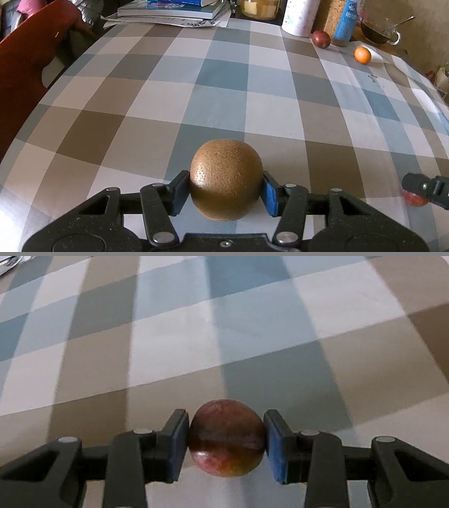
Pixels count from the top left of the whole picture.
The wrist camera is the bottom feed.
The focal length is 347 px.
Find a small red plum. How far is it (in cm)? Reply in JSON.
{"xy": [226, 437], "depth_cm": 12.0}
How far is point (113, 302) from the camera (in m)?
0.29
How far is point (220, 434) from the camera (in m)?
0.12
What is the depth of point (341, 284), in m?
0.24
